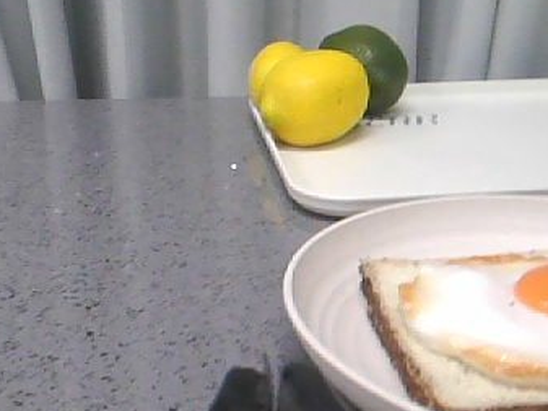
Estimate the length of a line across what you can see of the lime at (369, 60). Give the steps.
True size ≈ 6.6 cm
Edges: (347, 28), (396, 99)
Apparent size = √((396 - 347)² + (99 - 28)²) = 86 px
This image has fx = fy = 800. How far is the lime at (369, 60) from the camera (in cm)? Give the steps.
Depth = focal length × true size / apparent size = 800 × 6.6 / 86 = 61.4 cm
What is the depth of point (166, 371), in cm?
29.0
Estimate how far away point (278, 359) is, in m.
0.30
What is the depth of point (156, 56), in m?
0.71
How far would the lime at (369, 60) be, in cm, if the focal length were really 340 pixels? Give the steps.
Depth = focal length × true size / apparent size = 340 × 6.6 / 86 = 26.1 cm
